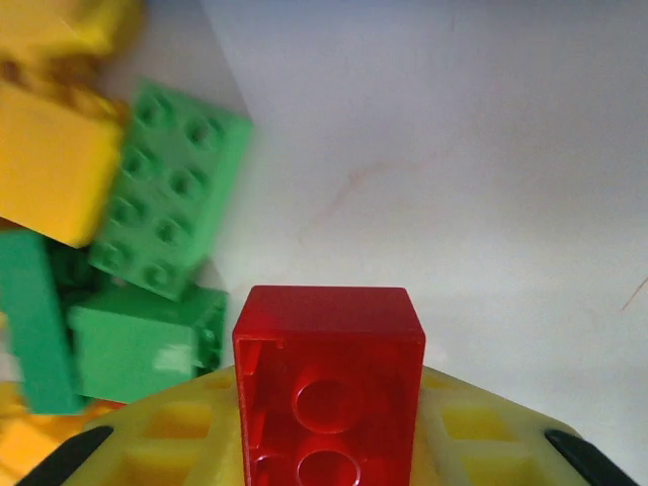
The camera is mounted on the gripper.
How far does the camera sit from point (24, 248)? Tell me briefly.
That's 11.9 cm.

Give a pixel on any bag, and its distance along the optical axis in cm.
I can't tell, because I don't see any bag.

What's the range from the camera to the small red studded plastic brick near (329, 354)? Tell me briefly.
Its depth is about 6.6 cm.

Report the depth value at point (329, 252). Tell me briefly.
Roughly 14.2 cm.

